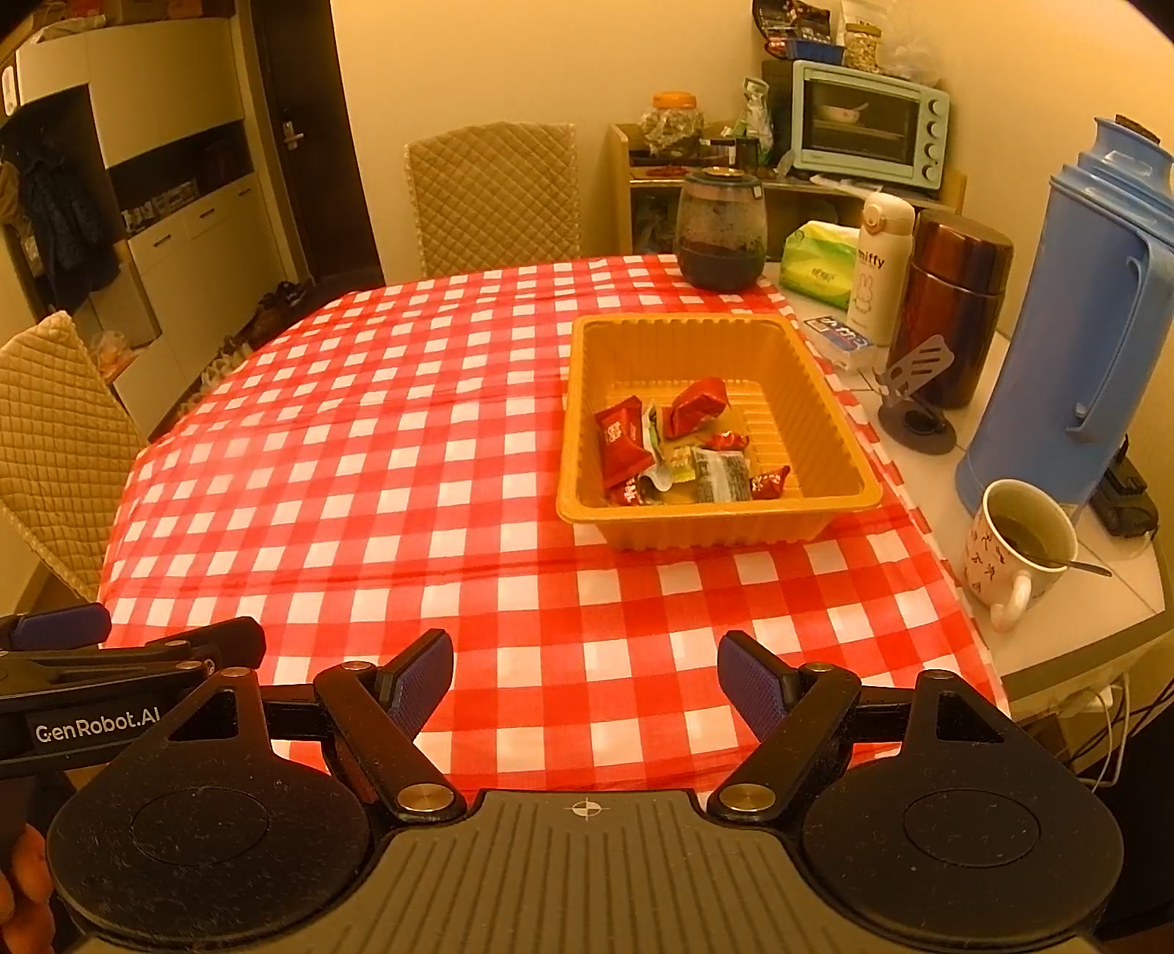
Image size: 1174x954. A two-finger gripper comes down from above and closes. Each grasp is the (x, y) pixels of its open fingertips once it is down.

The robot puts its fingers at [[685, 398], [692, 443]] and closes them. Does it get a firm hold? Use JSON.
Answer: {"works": true}

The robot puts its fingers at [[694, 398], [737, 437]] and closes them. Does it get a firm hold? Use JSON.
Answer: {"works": true}

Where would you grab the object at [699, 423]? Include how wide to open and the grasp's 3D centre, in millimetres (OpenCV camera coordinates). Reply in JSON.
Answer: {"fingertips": [[669, 402], [736, 438]], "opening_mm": 76, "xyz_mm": [104, -78, 477]}

